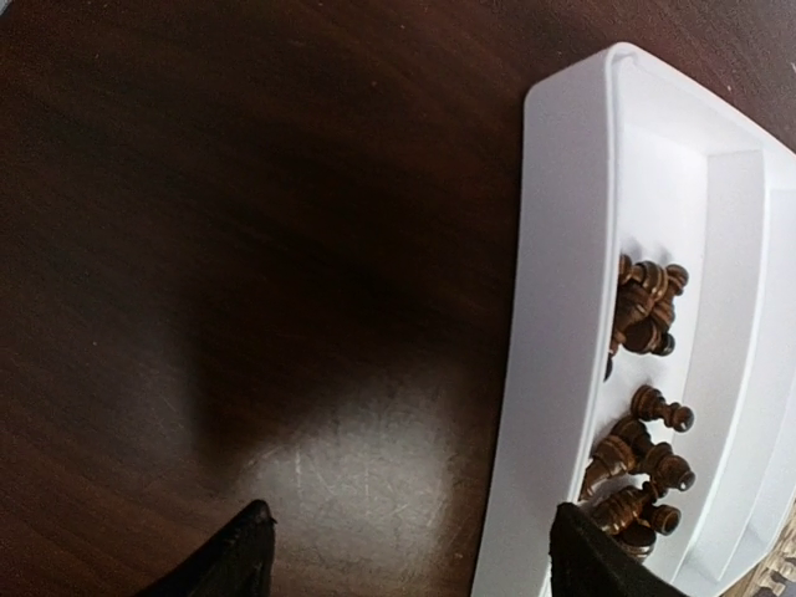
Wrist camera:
finger-to-white tray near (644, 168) gap:
15.1 centimeters.
